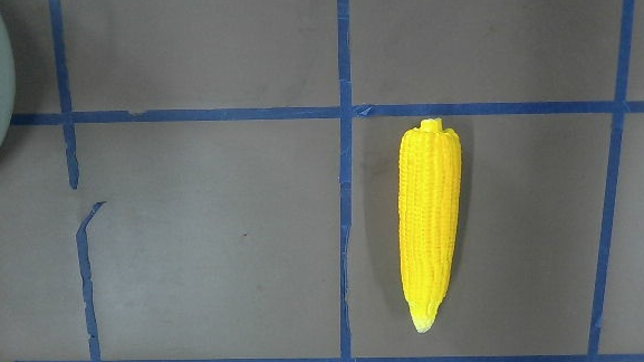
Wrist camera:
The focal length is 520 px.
Set the gripper width for the corn: how wide is it?
A. 49 mm
B. 25 mm
A.
what length is the corn
A. 395 mm
B. 845 mm
C. 185 mm
D. 87 mm
C.
